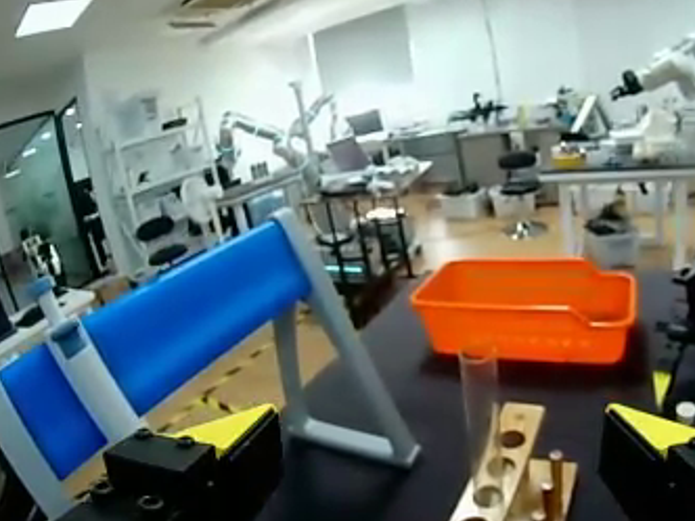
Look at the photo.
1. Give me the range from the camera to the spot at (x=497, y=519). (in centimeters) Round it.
Close to 24 cm.
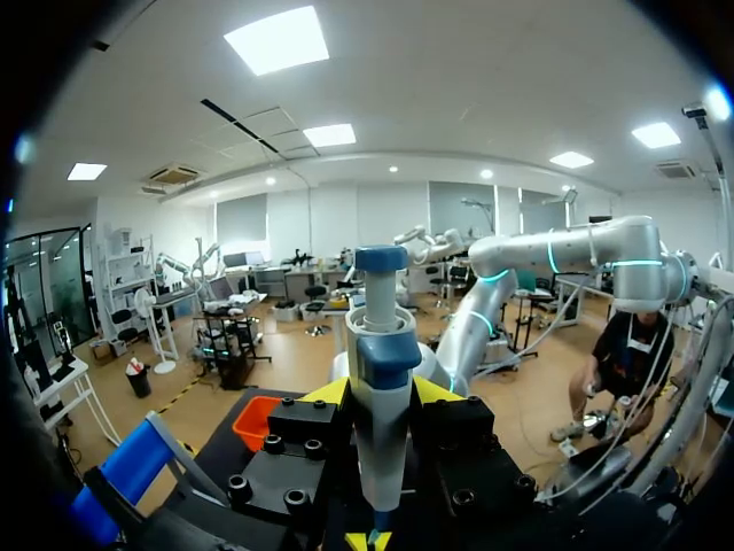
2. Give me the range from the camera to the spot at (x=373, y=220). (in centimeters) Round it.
Close to 509 cm.
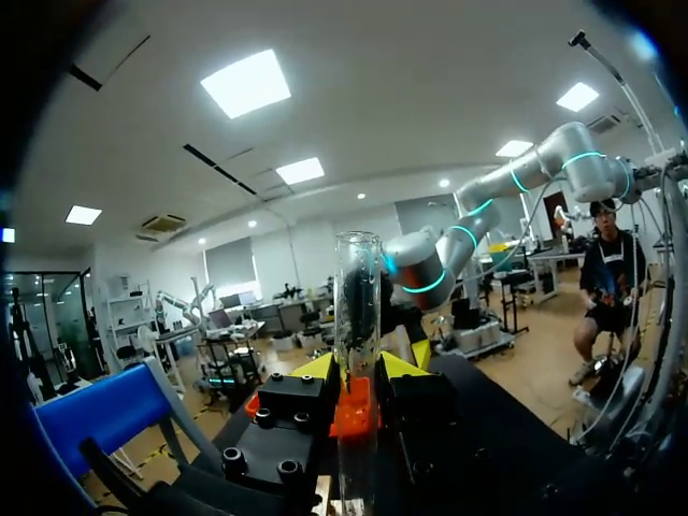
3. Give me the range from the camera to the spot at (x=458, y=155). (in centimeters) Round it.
Close to 328 cm.
